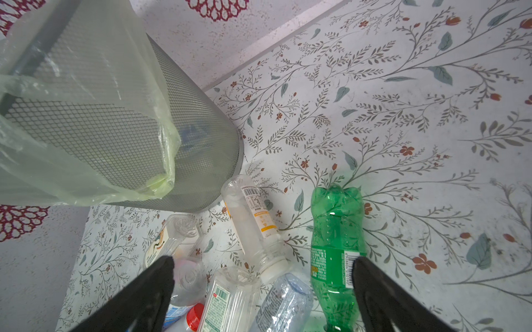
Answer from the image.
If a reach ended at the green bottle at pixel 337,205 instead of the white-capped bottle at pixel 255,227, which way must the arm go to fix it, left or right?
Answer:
left
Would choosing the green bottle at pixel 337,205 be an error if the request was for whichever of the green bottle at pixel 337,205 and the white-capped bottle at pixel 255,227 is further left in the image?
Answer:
yes
